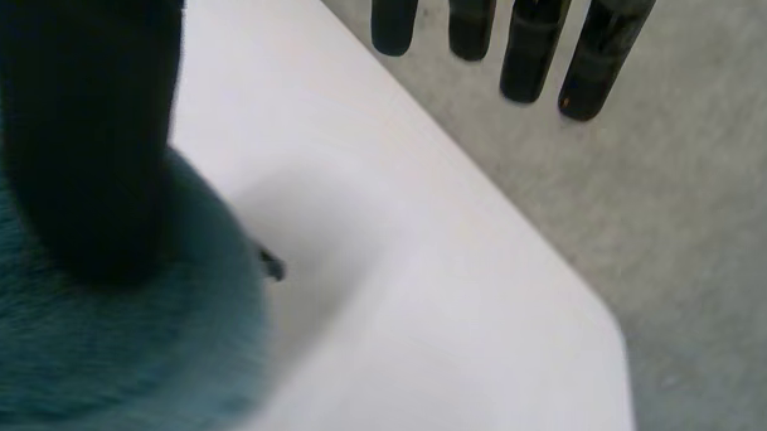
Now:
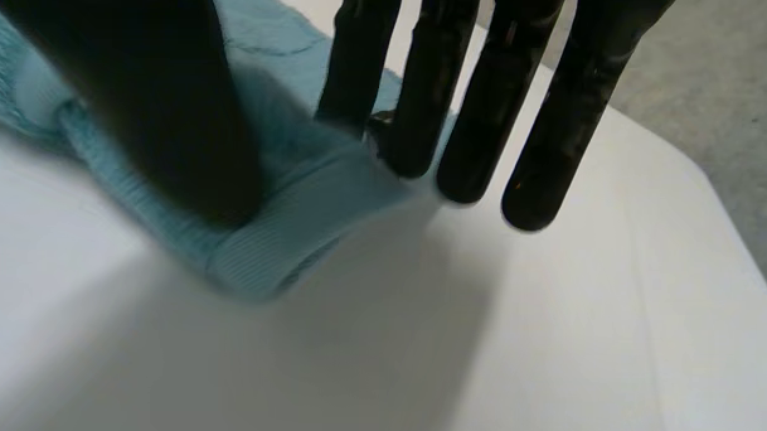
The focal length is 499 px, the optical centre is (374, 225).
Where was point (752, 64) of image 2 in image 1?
[689, 260]
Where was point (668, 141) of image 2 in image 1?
[601, 299]
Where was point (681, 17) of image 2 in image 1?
[641, 201]
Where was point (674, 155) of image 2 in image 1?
[602, 324]
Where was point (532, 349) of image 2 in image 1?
out of view
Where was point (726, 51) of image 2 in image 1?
[670, 241]
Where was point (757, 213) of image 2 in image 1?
[660, 380]
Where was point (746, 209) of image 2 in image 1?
[651, 374]
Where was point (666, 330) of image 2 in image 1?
out of view
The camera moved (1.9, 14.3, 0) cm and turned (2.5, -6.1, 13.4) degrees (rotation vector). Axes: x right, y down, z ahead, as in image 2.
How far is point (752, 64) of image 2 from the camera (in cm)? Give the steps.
In image 1: (689, 260)
Lens distortion: small
Corrected for the turn = (689, 260) rotated by (-2.5, 6.1, -13.4) degrees = (771, 199)
Parallax in y = 199 - 64 = 135 px
Pixels from centre = 199 - 225 = -26 px
Depth = (focal length * move down - pixels from centre * move ahead) / parallax = (499 * 14.3 - (-26) * 0) / 135 = (7135.7 - 0) / 135 = 7135.7 / 135 = 52.9 cm
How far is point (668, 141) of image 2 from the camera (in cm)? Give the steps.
In image 1: (601, 299)
Lens distortion: small
Corrected for the turn = (601, 299) rotated by (-2.5, 6.1, -13.4) degrees = (684, 261)
Parallax in y = 261 - 141 = 120 px
Pixels from centre = 261 - 225 = 36 px
Depth = (focal length * move down - pixels from centre * move ahead) / parallax = (499 * 14.3 - 36 * 0) / 120 = (7135.7 - 0) / 120 = 7135.7 / 120 = 59.5 cm
